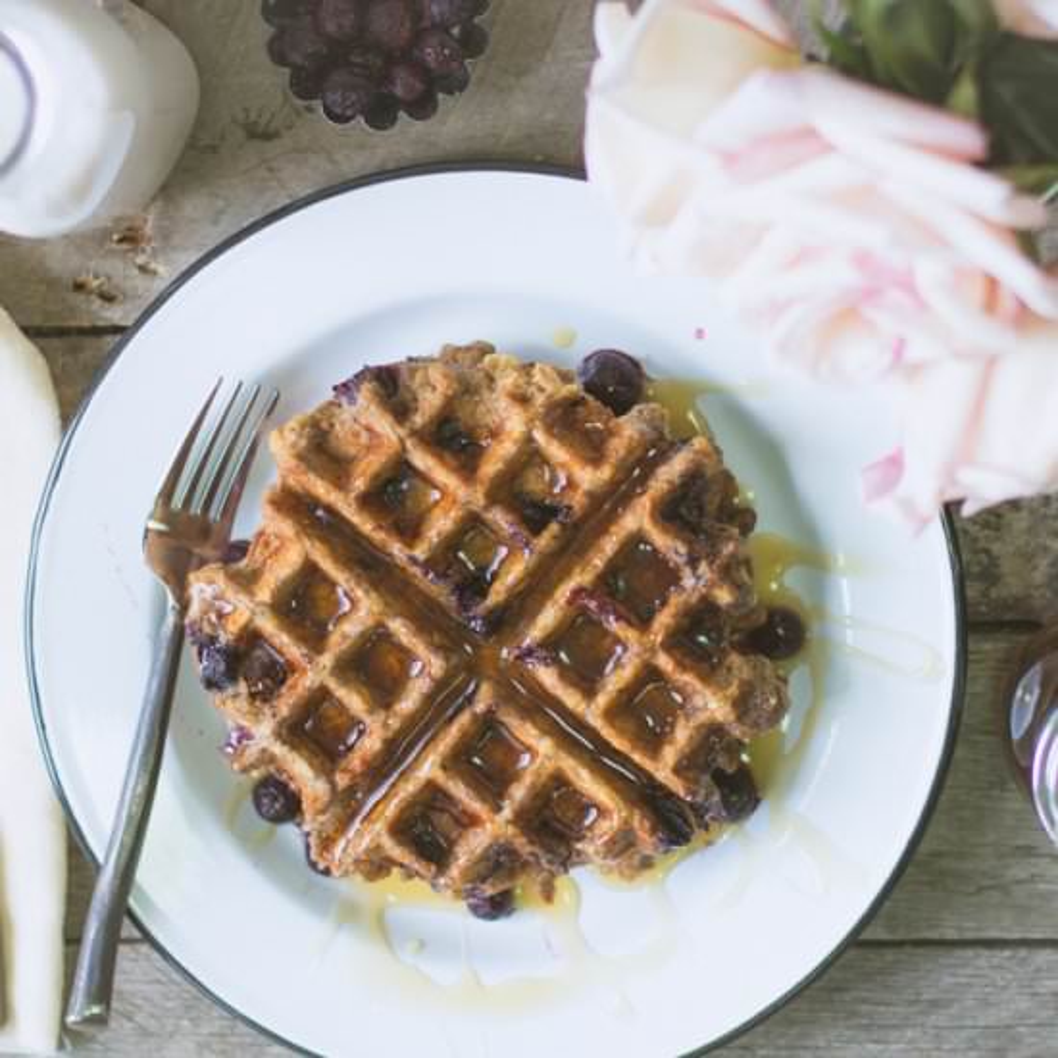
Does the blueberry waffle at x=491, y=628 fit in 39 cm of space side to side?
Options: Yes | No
Yes

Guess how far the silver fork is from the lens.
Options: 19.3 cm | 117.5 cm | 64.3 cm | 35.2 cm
64.3 cm

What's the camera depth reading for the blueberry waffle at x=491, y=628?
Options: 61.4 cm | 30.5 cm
61.4 cm

